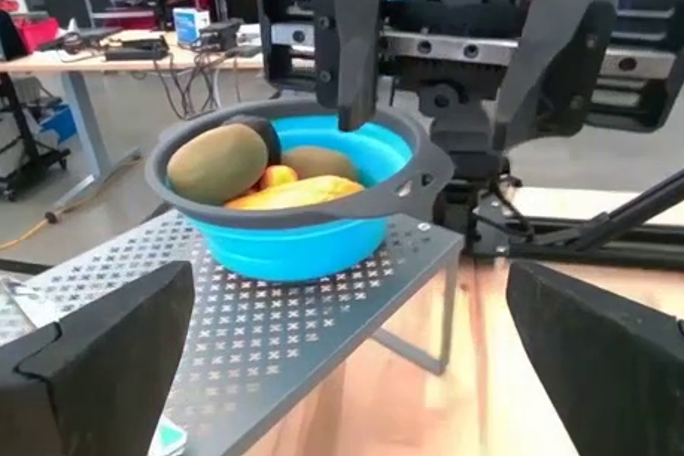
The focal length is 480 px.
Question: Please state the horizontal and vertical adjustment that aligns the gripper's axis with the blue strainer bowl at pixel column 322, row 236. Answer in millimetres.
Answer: left 4, then down 61

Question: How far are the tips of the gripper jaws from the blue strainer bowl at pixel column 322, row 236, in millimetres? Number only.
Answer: 178

